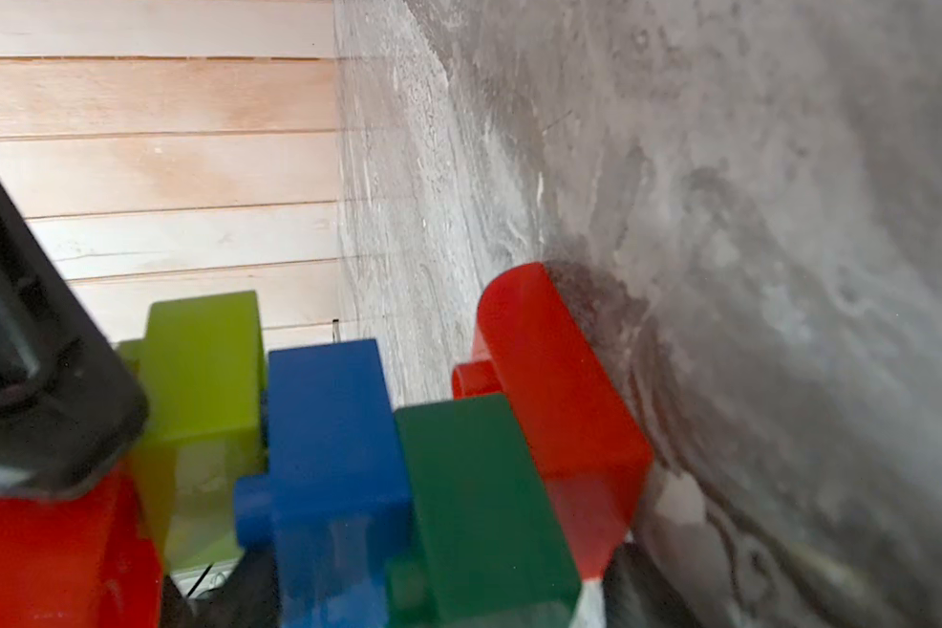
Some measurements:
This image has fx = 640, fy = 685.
### What's the distance from my viewpoint to the lego at (487, 578)?
Options: 6.5 inches | 0.8 inches | 1.6 inches | 3.2 inches
3.2 inches

### How wide is the green brick at (201, 359) where the fingers would close on it?
0.7 inches.

### How long would a straight line from the green brick at (201, 359) to the lego at (487, 578) be?
Options: 0.3 inches | 1.2 inches | 2.3 inches | 0.6 inches
2.3 inches

### please estimate depth for the green brick at (201, 359)
Options: 4.3 inches | 2.0 inches | 9.4 inches
4.3 inches

